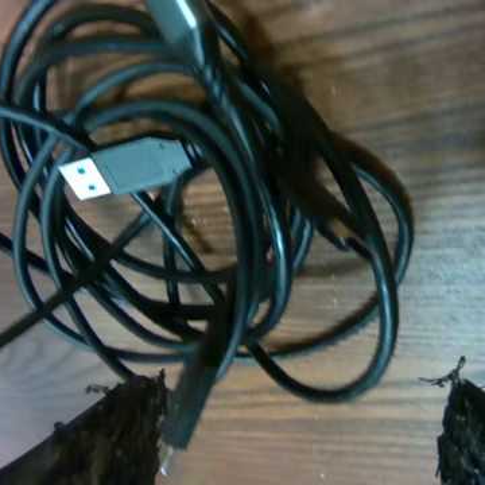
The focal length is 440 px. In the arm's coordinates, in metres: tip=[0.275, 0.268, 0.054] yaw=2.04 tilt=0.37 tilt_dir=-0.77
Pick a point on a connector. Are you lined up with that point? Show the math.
Connector: at (140, 163)
Going straight down, the gripper lands at: (374, 254)
Offset right in the picture ~ -0.066 m
Offset up in the picture ~ 0.031 m
Picture right, in the arm's axes = (cos(yaw), sin(yaw)) = (cos(2.04), sin(2.04)) = (-0.452, 0.892)
Picture up, in the arm's axes = (-sin(yaw), cos(yaw)) = (-0.892, -0.452)
Move = offset right * picture right + offset up * picture up = -0.066 * (-0.452, 0.892) + 0.031 * (-0.892, -0.452) = (0.002, -0.073) m
Goal = tip + move = (0.275, 0.268) + (0.002, -0.073) = (0.277, 0.195) m
Length of the move = sqrt(0.002**2 + (-0.073)**2) = 0.073 m
Lined up (within 0.02 m)? 0.073 >= 0.02, so no
